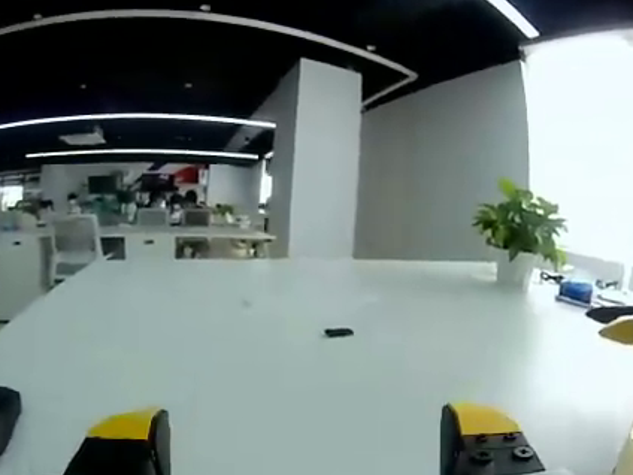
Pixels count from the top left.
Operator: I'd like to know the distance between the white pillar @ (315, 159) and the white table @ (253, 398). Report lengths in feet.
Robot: about 12.6ft
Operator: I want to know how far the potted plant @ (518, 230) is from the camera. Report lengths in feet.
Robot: about 3.0ft
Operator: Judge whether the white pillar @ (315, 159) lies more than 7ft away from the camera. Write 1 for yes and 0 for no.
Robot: 1
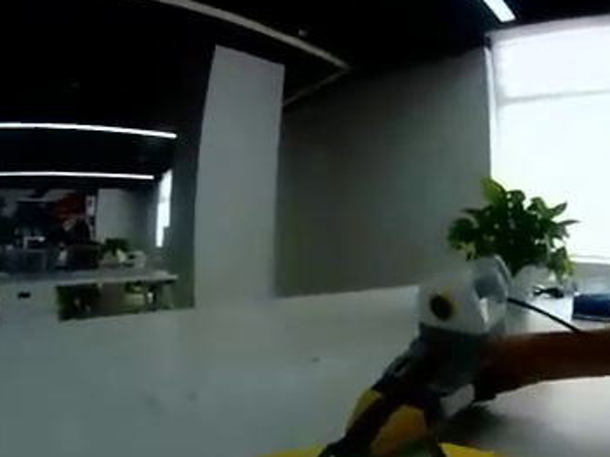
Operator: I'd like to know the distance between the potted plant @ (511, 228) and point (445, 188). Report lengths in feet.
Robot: about 6.7ft
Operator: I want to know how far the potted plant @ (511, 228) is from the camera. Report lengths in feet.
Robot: about 2.8ft
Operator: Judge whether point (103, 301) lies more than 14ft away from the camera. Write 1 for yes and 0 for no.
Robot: 0
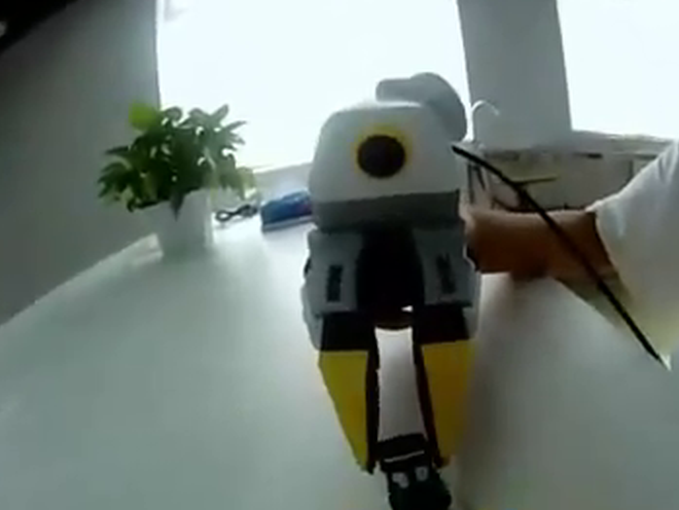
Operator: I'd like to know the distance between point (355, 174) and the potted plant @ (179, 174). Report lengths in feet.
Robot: about 2.5ft
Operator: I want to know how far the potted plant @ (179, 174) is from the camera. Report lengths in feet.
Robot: about 2.8ft
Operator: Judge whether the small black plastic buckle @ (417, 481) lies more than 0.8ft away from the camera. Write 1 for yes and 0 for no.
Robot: 0
